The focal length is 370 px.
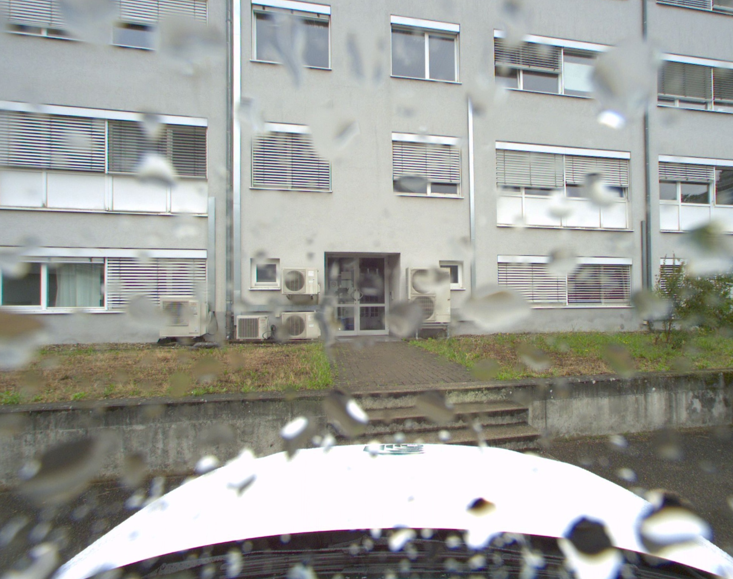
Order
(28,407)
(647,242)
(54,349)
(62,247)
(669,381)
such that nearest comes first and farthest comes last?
(28,407) < (669,381) < (54,349) < (62,247) < (647,242)

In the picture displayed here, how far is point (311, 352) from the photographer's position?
20.8ft

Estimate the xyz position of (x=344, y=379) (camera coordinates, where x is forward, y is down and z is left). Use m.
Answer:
(4.20, 1.03, 0.24)

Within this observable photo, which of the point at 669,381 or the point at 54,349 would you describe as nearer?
the point at 669,381

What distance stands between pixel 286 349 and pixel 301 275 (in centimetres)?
224

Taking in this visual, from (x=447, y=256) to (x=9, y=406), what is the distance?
8.34 metres

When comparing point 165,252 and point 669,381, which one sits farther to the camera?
point 165,252

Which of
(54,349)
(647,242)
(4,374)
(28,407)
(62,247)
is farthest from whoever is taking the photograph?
(647,242)

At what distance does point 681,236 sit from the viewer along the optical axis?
34.5 ft

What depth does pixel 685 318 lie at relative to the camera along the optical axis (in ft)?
20.0

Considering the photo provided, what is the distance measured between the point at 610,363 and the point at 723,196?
1355cm

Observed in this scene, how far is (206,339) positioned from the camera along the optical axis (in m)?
8.70

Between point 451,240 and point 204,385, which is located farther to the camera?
point 451,240

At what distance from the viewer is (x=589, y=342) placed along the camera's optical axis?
23.5 feet

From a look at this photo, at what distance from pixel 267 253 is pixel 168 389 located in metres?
5.41

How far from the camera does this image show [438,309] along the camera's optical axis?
8.85 meters

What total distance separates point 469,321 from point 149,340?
302 inches

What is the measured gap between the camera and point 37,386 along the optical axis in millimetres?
4163

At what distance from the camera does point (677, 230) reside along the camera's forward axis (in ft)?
34.4

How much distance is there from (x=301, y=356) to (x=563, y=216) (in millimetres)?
8433

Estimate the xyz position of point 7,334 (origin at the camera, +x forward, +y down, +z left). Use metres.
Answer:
(8.26, 0.96, 7.58)

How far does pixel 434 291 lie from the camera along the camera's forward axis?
888 cm

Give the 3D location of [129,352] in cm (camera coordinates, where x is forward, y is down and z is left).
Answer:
(727, 120, 450)
